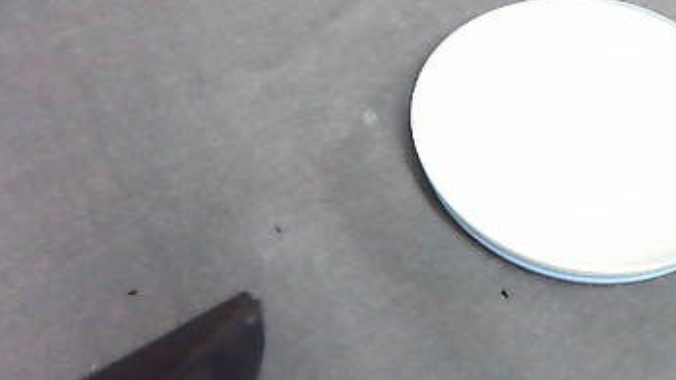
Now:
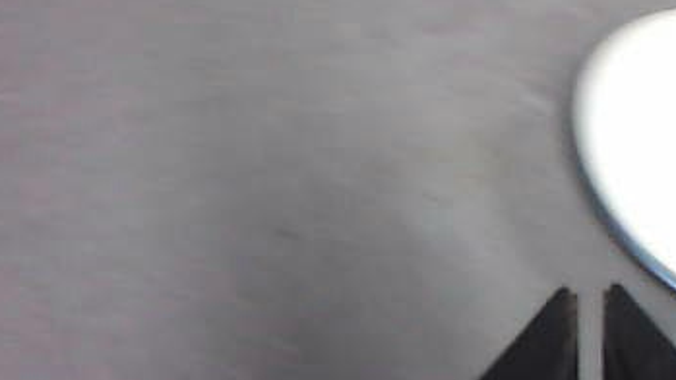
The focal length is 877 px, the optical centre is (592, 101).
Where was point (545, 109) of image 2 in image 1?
[377, 124]
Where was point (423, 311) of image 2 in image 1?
[278, 335]
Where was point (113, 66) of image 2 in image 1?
out of view
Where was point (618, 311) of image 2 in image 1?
on the gripper
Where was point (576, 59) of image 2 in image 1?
[401, 69]
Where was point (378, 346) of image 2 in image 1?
hidden
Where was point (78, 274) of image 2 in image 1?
out of view
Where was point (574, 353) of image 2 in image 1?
on the gripper
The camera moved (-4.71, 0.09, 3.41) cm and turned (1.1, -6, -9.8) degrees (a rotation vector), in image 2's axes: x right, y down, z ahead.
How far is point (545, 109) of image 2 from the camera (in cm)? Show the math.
In image 1: (377, 124)
Lens distortion: small
With the camera's turn undone = (377, 124) rotated by (-1.1, 6, 9.8) degrees = (470, 112)
Disparity in x = 470 - 545 = -75 px
Pixels from centre = 470 - 592 = -122 px
Depth = (focal length * move right - pixels from centre * move ahead) / disparity = (877 * (-4.71) - (-122) * 3.41) / (-75) = (-4130.67 - (-416.02)) / (-75) = -3714.65 / (-75) = 49.5 cm
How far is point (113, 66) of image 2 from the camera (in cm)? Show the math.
In image 1: out of view, so can't triangulate
Estimated depth ≈ 47.1 cm
